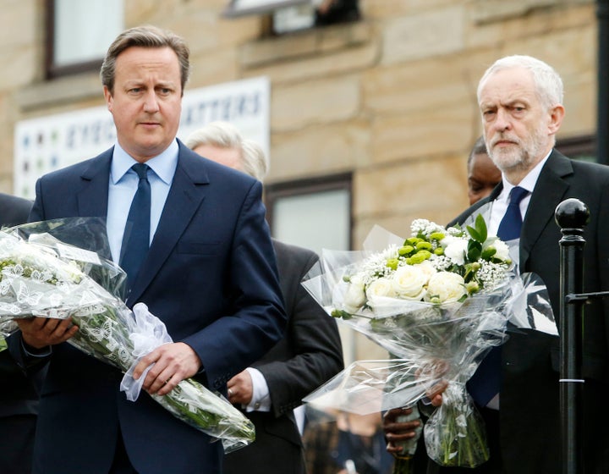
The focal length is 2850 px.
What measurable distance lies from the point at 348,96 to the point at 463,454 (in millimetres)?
13737

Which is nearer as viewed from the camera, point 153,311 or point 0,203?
point 153,311

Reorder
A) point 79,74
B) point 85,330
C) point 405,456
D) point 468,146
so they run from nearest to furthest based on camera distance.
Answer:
point 85,330 < point 405,456 < point 468,146 < point 79,74

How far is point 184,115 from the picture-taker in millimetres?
26193

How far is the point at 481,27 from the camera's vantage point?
22696 millimetres

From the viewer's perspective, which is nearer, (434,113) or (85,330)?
(85,330)

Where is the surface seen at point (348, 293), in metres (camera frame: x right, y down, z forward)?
(0.16, 0.21, 10.47)

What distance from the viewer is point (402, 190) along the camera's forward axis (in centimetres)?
2356

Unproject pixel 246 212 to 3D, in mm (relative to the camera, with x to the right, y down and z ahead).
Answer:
(-213, -92, 10477)

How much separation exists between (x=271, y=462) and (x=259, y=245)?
2124 mm

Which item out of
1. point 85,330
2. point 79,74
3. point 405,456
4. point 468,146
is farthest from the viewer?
point 79,74

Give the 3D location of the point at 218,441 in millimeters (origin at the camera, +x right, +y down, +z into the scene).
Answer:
(-309, 735, 10251)

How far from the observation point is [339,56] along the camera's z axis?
24.4m

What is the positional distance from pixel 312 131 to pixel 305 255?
11.7 meters

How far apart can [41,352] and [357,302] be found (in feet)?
3.91

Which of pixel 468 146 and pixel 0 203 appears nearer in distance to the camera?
pixel 0 203

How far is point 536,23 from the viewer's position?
2191 centimetres

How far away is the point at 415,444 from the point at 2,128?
1790 centimetres

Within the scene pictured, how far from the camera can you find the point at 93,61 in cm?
2855

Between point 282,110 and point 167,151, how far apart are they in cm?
1448

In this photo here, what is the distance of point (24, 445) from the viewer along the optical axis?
12.0 meters

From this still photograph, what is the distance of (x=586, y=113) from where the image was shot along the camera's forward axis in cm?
2139

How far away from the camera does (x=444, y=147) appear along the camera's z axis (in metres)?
23.0
